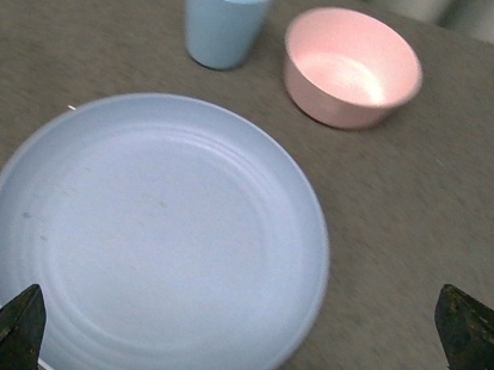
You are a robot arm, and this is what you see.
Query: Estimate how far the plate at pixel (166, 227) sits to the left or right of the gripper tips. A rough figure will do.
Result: left: 3 cm
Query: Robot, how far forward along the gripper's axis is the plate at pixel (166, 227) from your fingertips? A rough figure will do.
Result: approx. 20 cm
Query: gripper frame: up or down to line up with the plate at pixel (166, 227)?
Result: down
